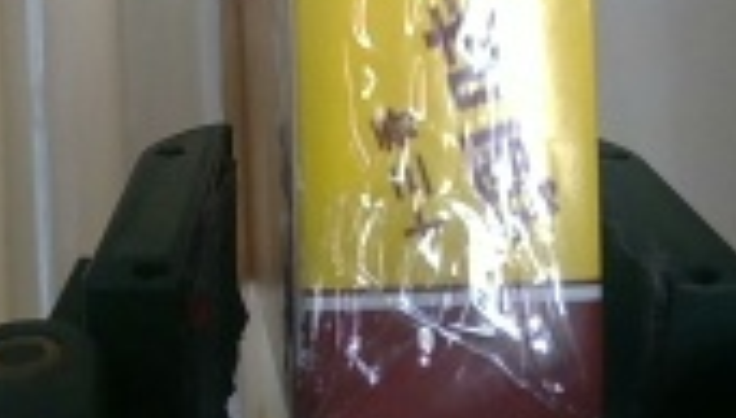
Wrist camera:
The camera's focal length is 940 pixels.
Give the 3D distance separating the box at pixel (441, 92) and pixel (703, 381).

Straight line: 1.3 inches.

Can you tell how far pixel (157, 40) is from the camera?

I'd estimate 7.1 inches.

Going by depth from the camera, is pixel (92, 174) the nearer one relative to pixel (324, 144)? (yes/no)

No.

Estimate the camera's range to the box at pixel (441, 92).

Maybe 2.8 inches.

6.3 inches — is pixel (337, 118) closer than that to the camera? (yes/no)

Yes.

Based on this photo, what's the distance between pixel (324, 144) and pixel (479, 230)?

My estimate is 0.5 inches.

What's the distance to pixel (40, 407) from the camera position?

Roughly 2.5 inches from the viewpoint.

